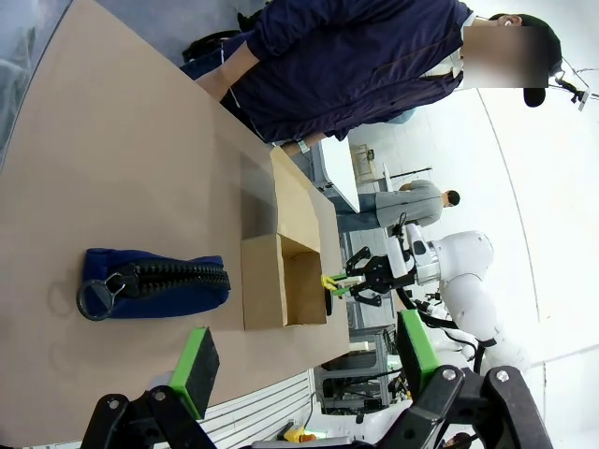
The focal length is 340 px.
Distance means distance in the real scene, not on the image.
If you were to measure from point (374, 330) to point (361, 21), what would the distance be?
271.2cm

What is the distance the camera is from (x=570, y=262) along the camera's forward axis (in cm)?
327.2

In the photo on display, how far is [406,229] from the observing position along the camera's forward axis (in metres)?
0.699

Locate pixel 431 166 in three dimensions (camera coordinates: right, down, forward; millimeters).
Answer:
(1851, -882, 4491)

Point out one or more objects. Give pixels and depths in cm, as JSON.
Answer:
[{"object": "box", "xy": [264, 295], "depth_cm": 63.5}, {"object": "navy-blue pouch", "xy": [160, 282], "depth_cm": 34.3}]

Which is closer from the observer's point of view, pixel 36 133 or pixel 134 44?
pixel 36 133

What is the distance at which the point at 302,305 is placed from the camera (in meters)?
0.849

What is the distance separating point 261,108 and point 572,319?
4329 millimetres

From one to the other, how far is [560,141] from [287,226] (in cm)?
478.5

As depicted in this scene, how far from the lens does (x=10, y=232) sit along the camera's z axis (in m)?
0.255

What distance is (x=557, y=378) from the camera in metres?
2.976

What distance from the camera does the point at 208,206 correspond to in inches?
23.61

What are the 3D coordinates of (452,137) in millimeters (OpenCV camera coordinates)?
(2184, -1330, 4426)

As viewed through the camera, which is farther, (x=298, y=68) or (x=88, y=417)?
(x=298, y=68)

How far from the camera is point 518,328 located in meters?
3.440

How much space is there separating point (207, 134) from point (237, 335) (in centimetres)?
39.1

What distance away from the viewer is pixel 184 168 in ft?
1.810

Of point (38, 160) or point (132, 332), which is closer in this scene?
point (38, 160)
